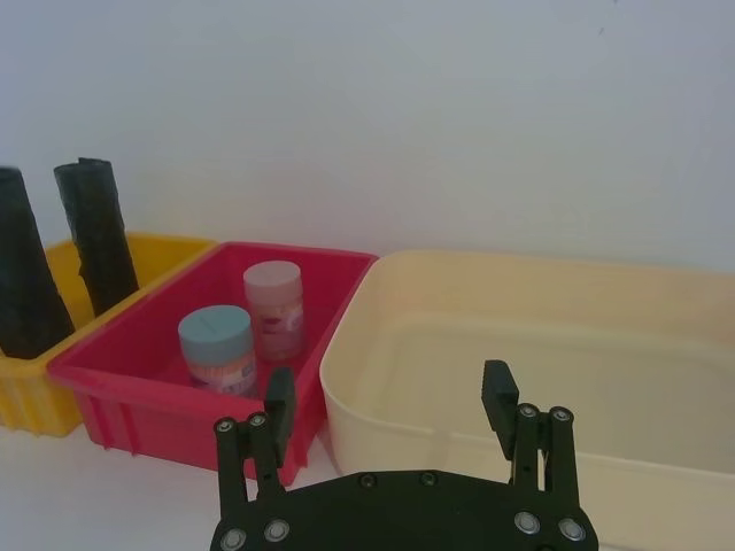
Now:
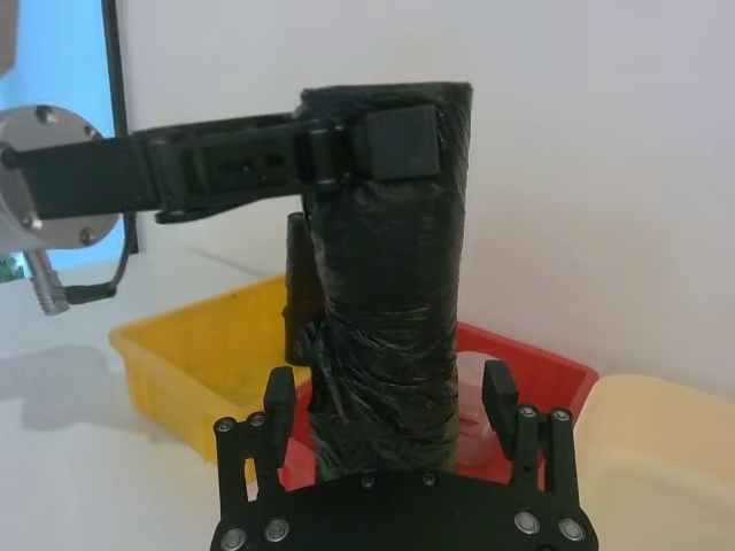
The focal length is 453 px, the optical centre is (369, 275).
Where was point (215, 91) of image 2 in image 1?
out of view
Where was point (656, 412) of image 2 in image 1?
[425, 276]
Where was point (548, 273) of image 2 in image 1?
[326, 182]
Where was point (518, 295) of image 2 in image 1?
[307, 208]
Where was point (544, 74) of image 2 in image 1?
out of view
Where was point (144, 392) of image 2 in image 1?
out of view
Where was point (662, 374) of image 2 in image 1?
[430, 247]
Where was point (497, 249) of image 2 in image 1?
[279, 169]
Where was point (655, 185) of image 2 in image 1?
[389, 86]
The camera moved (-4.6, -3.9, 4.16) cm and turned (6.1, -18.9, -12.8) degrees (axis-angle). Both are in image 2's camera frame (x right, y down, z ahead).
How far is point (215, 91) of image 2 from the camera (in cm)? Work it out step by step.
In image 1: out of view, so can't triangulate
Depth ≈ 69.0 cm
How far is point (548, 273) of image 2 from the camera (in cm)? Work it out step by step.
In image 1: (326, 182)
Lens distortion: small
Corrected for the turn = (326, 182) rotated by (-6.1, 18.9, 12.8) degrees = (493, 239)
Shift in x = 493 - 548 = -55 px
Pixels from centre = 493 - 369 = 124 px
Depth = (focal length * move right - pixels from centre * move ahead) / shift = (453 * (-4.6) - 124 * 4.16) / (-55) = (-2083.8 - 515.84) / (-55) = -2599.64 / (-55) = 47.3 cm
